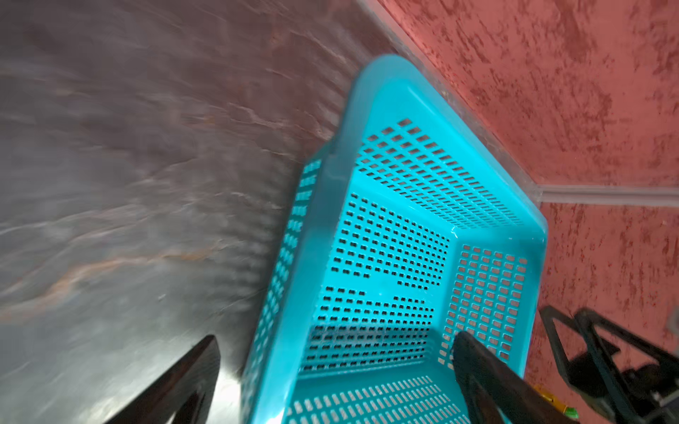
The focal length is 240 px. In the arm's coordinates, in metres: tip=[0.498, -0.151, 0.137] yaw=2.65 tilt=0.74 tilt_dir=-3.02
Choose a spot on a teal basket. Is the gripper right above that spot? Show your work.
Teal basket: pixel (411, 257)
Where the gripper would land: (247, 268)
Error right in the image ~ 0.203 m
Error up in the image ~ -0.021 m, after correcting for the viewing angle (in raw pixels, the point is above the landing spot)
Image right, in the arm's axes = (cos(yaw), sin(yaw)) = (cos(2.65), sin(2.65)) = (-0.882, 0.472)
Image up, in the arm's axes = (-sin(yaw), cos(yaw)) = (-0.472, -0.882)
Move = error right * image right + error up * image up = 0.203 * (-0.882, 0.472) + (-0.021) * (-0.472, -0.882) = (-0.169, 0.114) m
Target = tip + move = (0.498, -0.151) + (-0.169, 0.114) = (0.329, -0.037) m
Distance to move = sqrt((-0.169)**2 + 0.114**2) = 0.204 m
Lined up (within 0.02 m)? 0.204 >= 0.02, so no
